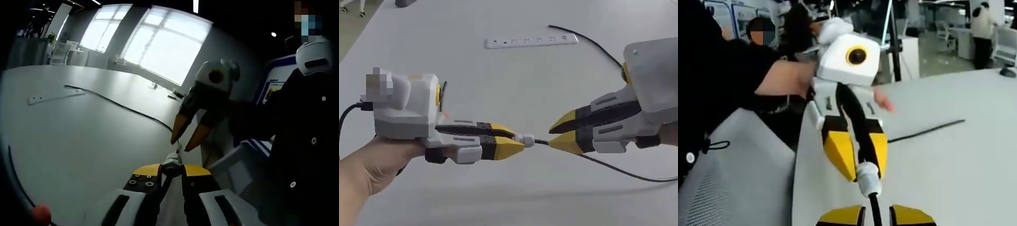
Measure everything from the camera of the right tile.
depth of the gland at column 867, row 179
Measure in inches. 5.4 in
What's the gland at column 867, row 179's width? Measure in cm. 2.0 cm
